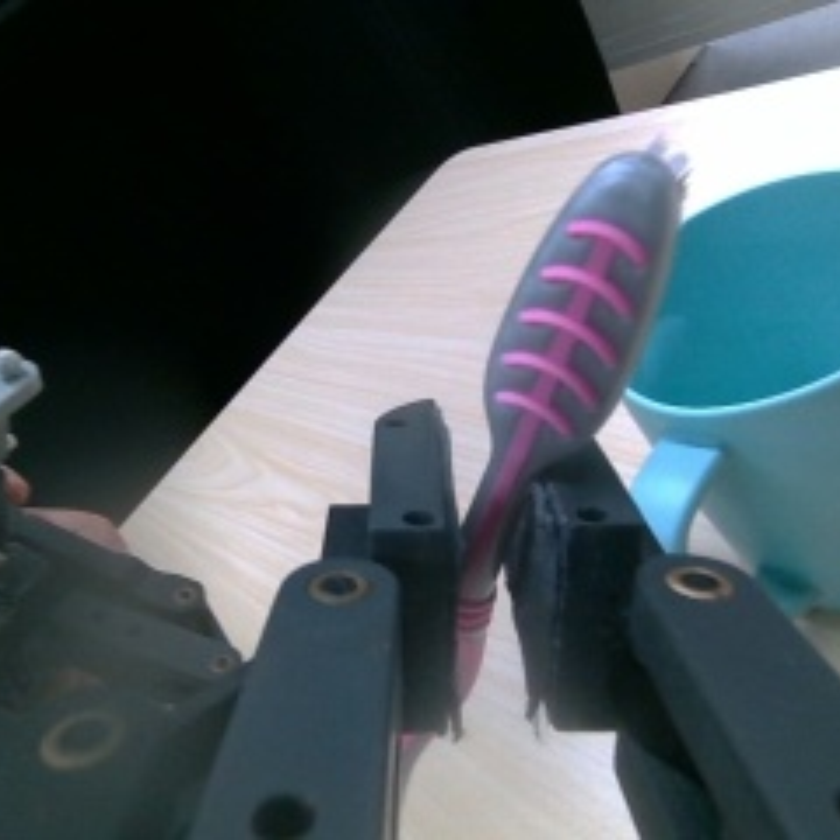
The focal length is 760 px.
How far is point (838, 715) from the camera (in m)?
0.06
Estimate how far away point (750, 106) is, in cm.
44.6
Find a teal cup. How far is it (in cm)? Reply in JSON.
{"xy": [806, 397], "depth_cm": 15.6}
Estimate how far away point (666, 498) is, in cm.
16.9
